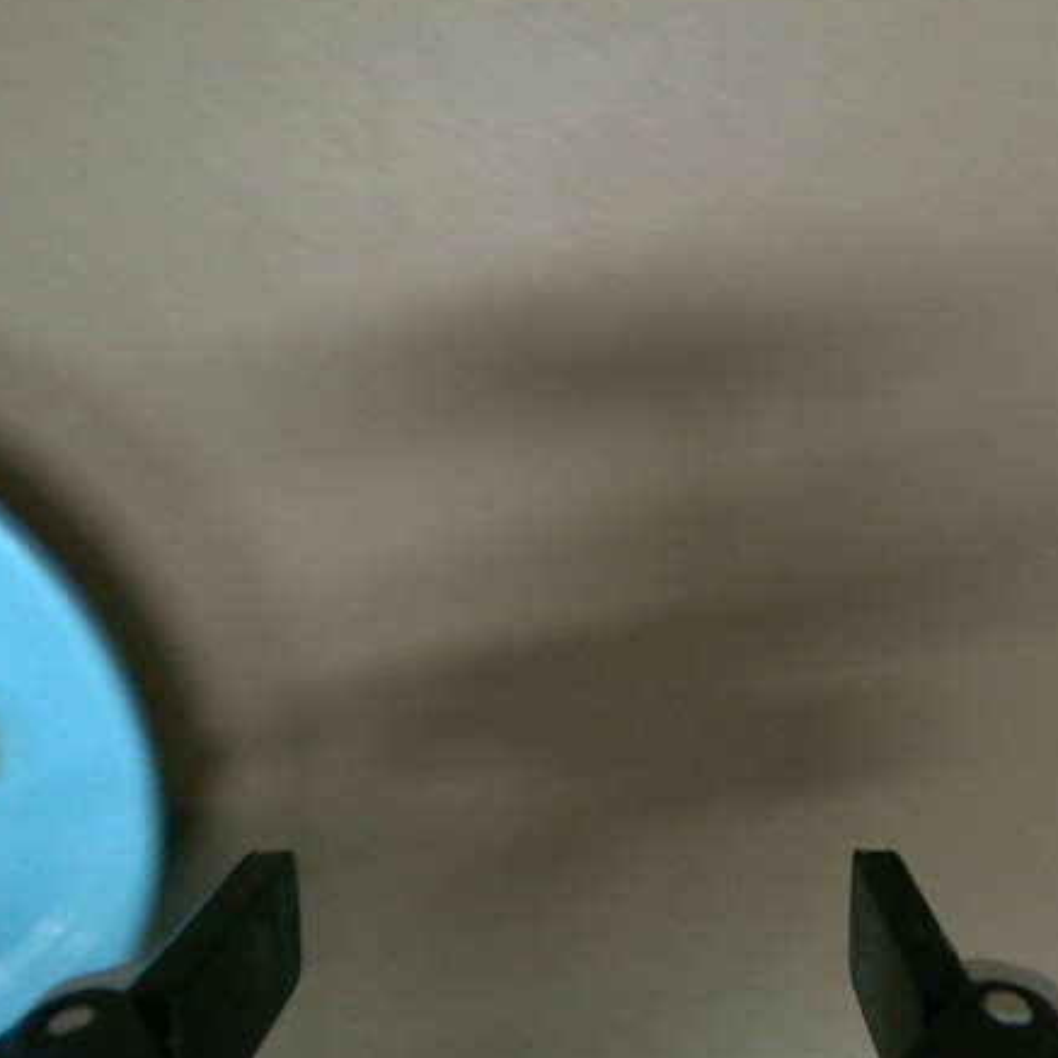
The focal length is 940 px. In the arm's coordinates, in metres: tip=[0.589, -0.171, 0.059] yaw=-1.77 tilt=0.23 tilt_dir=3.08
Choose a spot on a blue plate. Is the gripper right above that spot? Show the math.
Blue plate: pixel (8, 802)
Going straight down, the gripper lands at: (584, 687)
Offset right in the picture ≈ -0.138 m
Offset up in the picture ≈ -0.023 m
Picture right, in the arm's axes = (cos(yaw), sin(yaw)) = (cos(-1.77), sin(-1.77)) = (-0.198, -0.980)
Picture up, in the arm's axes = (-sin(yaw), cos(yaw)) = (0.980, -0.198)
Move = offset right * picture right + offset up * picture up = -0.138 * (-0.198, -0.980) + (-0.023) * (0.980, -0.198) = (0.005, 0.140) m
Goal = tip + move = (0.589, -0.171) + (0.005, 0.140) = (0.594, -0.031) m
Length of the move = sqrt(0.005^2 + 0.140^2) = 0.140 m
Lined up (within 0.02 m)? 0.140 >= 0.02, so no
